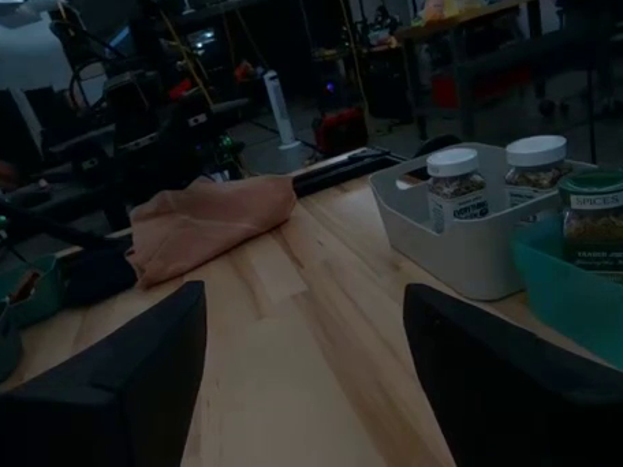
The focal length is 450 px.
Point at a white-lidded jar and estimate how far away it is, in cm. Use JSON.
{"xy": [457, 186], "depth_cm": 39.8}
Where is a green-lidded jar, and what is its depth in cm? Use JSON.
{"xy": [600, 193], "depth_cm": 27.1}
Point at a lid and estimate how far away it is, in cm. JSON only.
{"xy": [538, 150], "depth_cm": 35.8}
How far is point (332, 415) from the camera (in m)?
0.310
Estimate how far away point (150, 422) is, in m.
0.068
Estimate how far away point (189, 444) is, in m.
0.322
